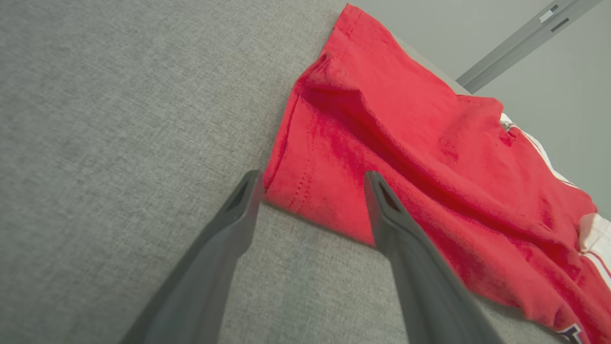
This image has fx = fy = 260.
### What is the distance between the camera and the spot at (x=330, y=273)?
Around 12.1 cm.

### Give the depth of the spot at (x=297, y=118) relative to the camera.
Around 14.5 cm.

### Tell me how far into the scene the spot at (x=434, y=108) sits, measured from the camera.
Around 23.4 cm.

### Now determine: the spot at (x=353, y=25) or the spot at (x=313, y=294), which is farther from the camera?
The spot at (x=353, y=25).

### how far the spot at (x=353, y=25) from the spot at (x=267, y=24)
Around 8.8 cm.

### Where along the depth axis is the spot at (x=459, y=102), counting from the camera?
Around 26.1 cm.

